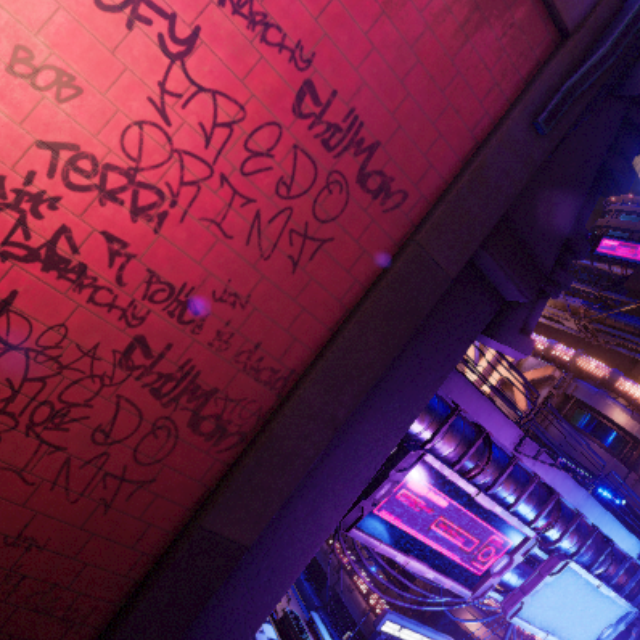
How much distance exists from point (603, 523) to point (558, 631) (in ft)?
15.6

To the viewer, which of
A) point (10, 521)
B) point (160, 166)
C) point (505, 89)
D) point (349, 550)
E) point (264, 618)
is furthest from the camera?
point (349, 550)

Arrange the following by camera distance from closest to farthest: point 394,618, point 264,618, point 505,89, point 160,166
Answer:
1. point 160,166
2. point 505,89
3. point 264,618
4. point 394,618

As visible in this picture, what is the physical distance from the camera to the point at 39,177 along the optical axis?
6.54 meters

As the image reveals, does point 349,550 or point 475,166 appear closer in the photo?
point 475,166

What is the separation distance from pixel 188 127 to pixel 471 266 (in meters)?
7.11

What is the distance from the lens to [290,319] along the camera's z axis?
8951 millimetres

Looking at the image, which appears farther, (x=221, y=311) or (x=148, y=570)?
(x=148, y=570)

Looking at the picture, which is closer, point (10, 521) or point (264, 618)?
point (10, 521)

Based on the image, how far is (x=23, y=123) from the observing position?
626cm

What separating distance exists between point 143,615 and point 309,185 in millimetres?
7817

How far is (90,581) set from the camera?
8.83 m

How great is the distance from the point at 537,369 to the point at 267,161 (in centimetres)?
2753

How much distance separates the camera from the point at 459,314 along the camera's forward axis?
1193cm

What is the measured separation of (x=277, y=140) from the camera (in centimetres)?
782

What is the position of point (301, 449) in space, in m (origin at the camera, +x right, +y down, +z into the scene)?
(-0.36, 2.31, 9.57)

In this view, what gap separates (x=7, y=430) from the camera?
742cm

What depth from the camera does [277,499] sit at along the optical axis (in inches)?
381

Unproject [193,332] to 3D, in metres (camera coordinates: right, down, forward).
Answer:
(-2.04, 0.16, 8.23)

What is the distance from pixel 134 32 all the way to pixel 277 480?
7.53 metres

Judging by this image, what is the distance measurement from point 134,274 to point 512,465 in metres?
13.7

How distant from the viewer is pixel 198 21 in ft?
22.2

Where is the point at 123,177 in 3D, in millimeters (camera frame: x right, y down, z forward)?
(-2779, -2016, 7001)
